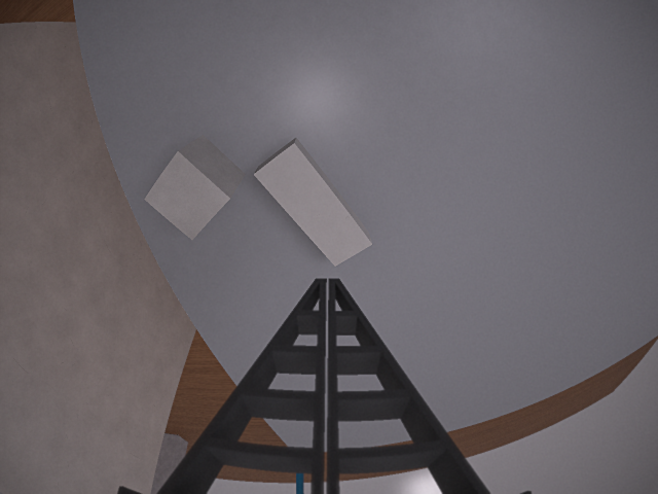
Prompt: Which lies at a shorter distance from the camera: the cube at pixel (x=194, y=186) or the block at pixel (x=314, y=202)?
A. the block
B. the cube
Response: B. the cube

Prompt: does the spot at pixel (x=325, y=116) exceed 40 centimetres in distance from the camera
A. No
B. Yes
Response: A. No

